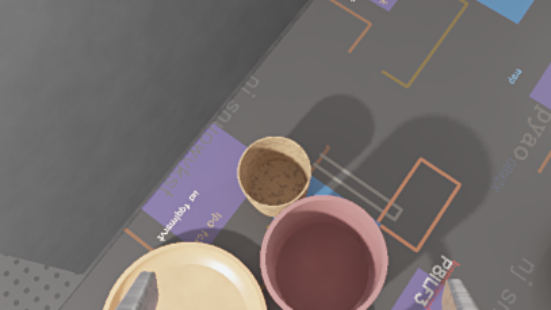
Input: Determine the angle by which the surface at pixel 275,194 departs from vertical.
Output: 90 degrees.
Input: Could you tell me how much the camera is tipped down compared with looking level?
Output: 73 degrees.
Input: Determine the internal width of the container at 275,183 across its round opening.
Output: 5.8cm.
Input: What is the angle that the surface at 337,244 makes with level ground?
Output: 0 degrees.
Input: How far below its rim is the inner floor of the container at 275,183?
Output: 5.7cm.
